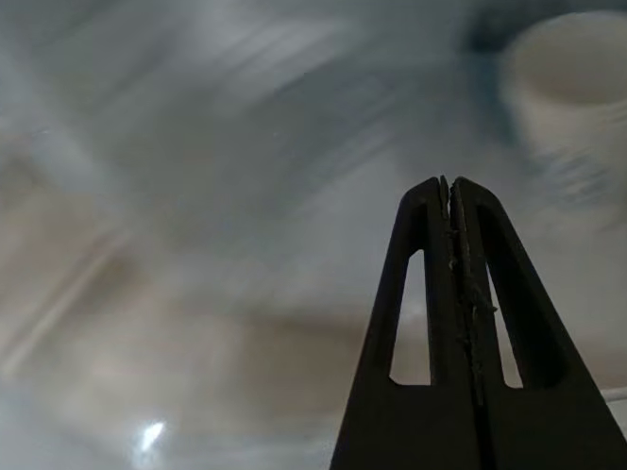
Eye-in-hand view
distance the surface at x=550, y=161 to the surface at x=616, y=64 ... 57 mm.
depth reading for the surface at x=586, y=119 ... 268 mm.
the surface at x=576, y=46 camera range ... 279 mm.
direct distance the surface at x=619, y=258–the surface at x=576, y=46 ... 118 mm.
the surface at x=559, y=183 distance to camera ... 311 mm.
camera-to-surface at x=619, y=258 distance ... 318 mm.
